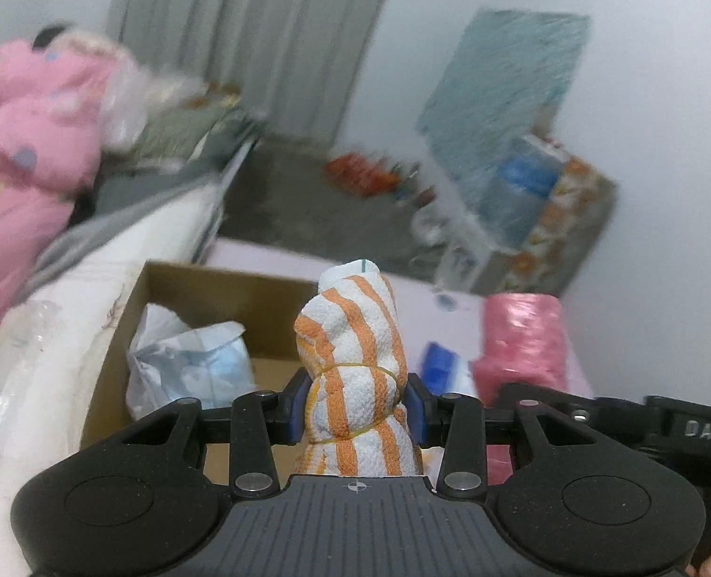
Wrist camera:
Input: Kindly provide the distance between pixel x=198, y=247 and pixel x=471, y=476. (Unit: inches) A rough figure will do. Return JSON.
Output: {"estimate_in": 19}
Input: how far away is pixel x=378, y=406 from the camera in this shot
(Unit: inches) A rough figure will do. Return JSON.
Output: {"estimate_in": 5}
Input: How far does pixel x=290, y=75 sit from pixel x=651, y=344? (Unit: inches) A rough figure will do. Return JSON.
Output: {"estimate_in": 106}
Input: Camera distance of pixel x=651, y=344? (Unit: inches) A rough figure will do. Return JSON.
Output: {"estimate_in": 28}
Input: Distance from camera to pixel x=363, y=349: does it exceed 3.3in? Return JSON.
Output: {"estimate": true}
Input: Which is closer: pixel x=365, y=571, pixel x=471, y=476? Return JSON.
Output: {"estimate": "pixel x=365, y=571"}
